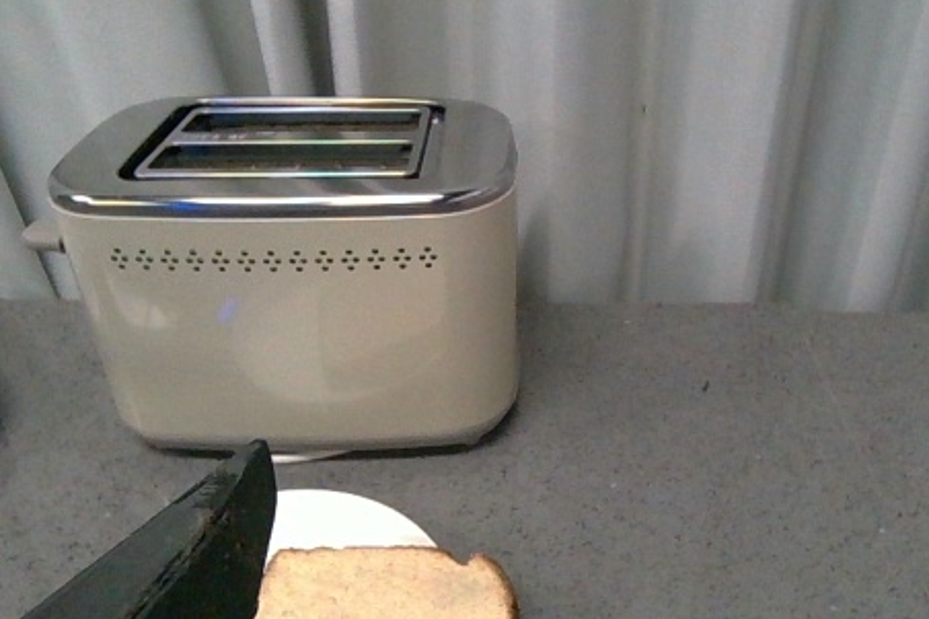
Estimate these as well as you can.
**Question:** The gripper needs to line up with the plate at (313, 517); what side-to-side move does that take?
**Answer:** 5.0 inches left, approximately.

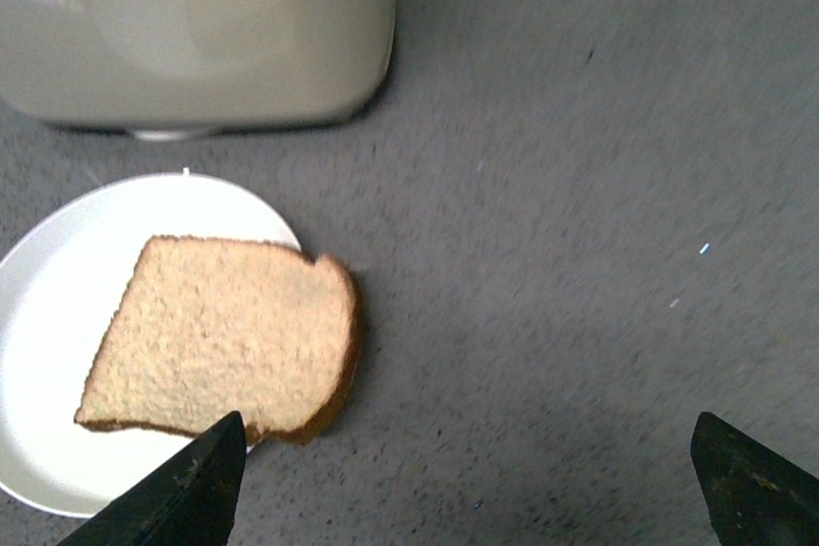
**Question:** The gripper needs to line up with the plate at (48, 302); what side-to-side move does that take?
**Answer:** 8.5 inches left, approximately.

